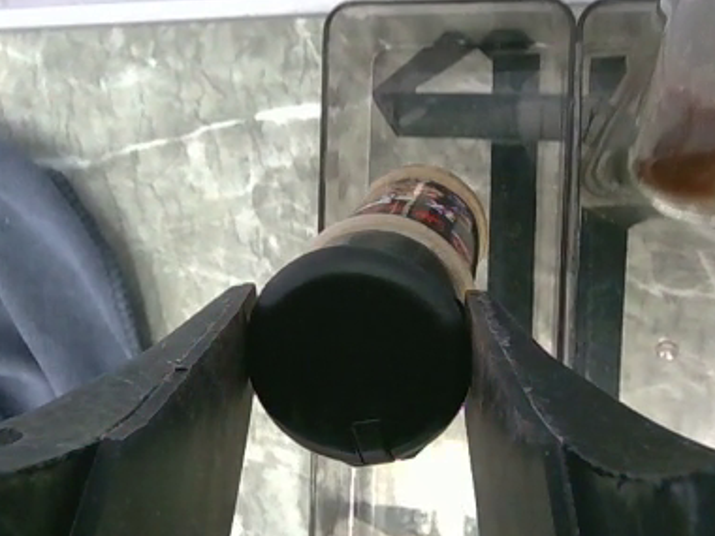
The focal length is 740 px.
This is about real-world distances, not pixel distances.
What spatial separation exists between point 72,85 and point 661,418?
27.7 centimetres

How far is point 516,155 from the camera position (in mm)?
278

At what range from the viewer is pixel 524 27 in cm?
27.2

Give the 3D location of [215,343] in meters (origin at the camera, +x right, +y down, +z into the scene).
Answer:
(-0.022, 0.011, 0.115)

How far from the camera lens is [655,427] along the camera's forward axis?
81 mm

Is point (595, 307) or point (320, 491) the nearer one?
point (595, 307)

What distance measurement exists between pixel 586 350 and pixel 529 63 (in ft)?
0.363

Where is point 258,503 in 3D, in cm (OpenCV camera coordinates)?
(-4.1, 9.7, 31.4)

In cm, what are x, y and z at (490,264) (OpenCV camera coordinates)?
(5.1, -0.2, 28.3)

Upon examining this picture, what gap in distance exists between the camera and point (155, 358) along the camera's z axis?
0.354 feet

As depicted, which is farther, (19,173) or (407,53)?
(19,173)

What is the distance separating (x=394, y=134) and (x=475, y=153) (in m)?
0.033

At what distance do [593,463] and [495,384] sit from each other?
0.037 metres

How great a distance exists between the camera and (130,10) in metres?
0.315

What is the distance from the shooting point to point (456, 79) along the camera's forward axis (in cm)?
28.1

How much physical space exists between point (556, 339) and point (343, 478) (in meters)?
0.101

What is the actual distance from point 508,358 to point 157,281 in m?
0.238

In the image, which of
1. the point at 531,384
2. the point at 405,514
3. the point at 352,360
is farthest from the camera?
the point at 405,514

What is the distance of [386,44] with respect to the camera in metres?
0.286

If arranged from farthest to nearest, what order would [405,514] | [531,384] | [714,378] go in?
[405,514] > [714,378] > [531,384]

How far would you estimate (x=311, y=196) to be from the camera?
0.299m

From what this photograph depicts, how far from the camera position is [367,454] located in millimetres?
132

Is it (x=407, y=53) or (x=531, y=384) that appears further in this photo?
(x=407, y=53)
